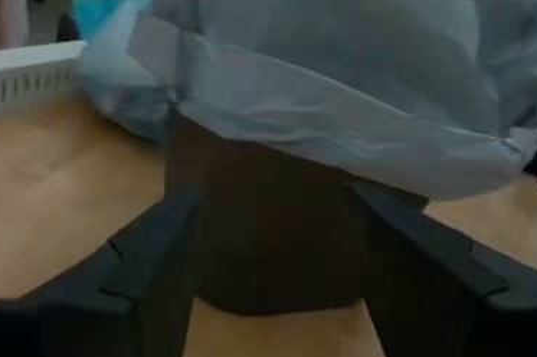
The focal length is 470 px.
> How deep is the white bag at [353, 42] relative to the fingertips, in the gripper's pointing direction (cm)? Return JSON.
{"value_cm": 12.4}
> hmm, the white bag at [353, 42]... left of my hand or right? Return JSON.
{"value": "right"}
